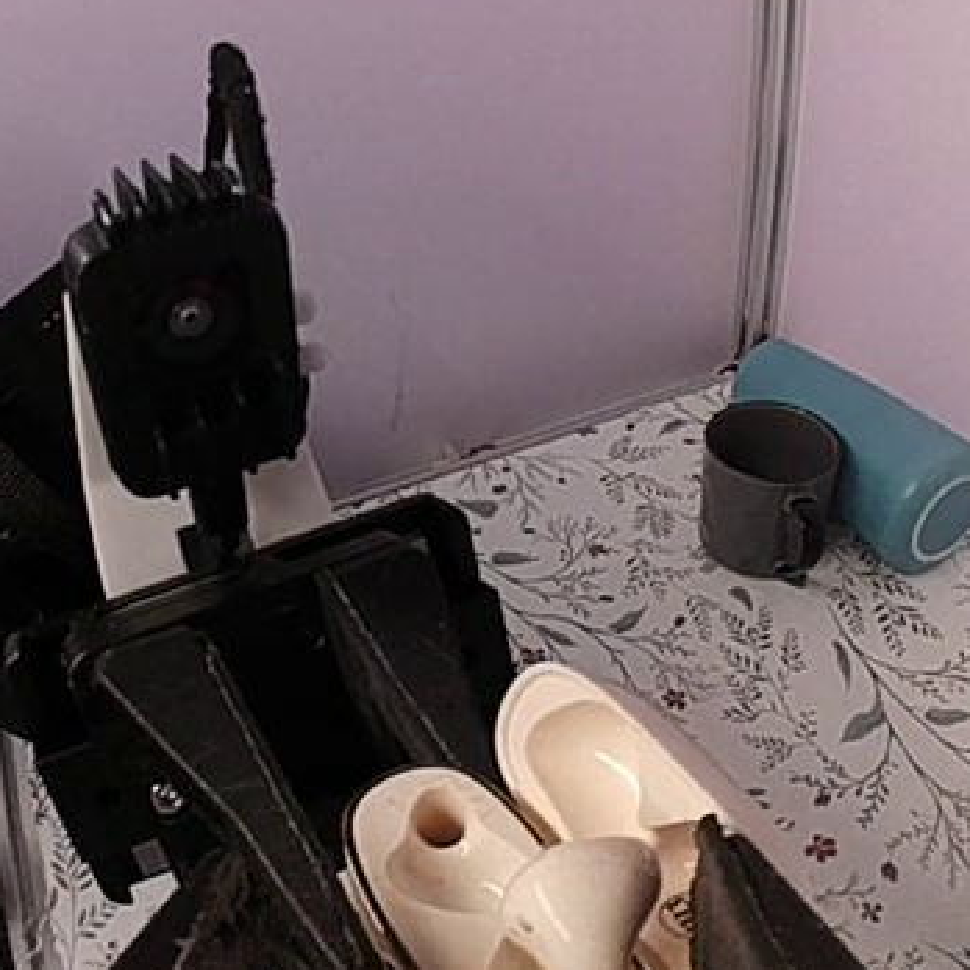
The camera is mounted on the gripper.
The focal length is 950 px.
Does nudging the earbud at [582, 896] on its right side, as the camera sees it, move it farther or closer, relative to the dark mug?
(A) closer (B) farther
Answer: B
With the origin at the earbud at [582, 896] and x increasing to the right in the image, is the dark mug's x coordinate negative or positive?
(A) positive (B) negative
Answer: A
If a radar at the camera scanned the scene, which of the earbud at [582, 896] or the dark mug would give the shorter echo delay?
(A) the earbud (B) the dark mug
Answer: A
Suppose the dark mug and the earbud at [582, 896] were aligned directly in front of the lens, one behind the other. Which would hide the other, the dark mug or the earbud at [582, 896]?
(A) the dark mug (B) the earbud
Answer: B
